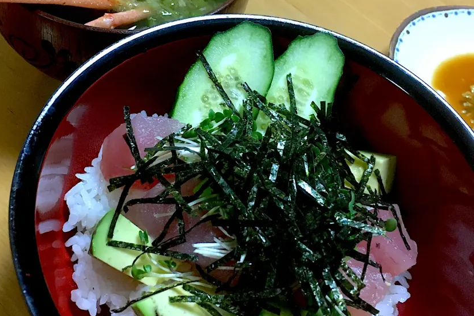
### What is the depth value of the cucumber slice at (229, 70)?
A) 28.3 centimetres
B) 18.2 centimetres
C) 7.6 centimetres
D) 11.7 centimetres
A

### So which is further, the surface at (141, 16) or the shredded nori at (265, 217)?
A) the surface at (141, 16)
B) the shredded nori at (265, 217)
A

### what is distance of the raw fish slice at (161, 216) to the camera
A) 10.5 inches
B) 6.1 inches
A

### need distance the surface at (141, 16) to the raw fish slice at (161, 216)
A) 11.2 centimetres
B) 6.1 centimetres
A

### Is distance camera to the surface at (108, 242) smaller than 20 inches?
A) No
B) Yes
B

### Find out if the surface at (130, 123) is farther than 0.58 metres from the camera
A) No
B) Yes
A

